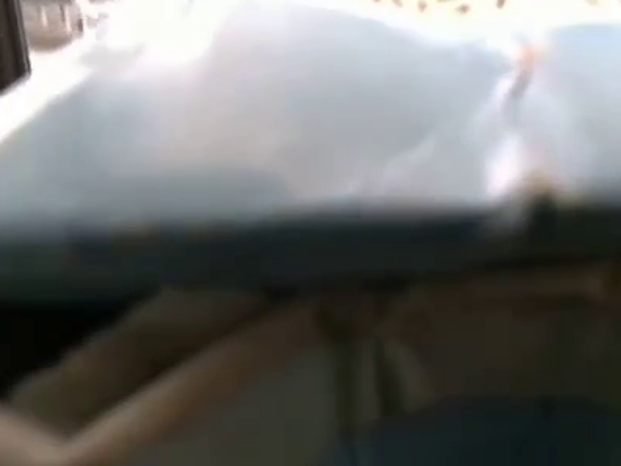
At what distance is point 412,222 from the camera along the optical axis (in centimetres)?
5.5

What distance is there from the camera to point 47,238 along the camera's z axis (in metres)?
0.06

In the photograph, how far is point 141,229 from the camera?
57mm

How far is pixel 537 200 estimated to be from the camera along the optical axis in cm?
5.4
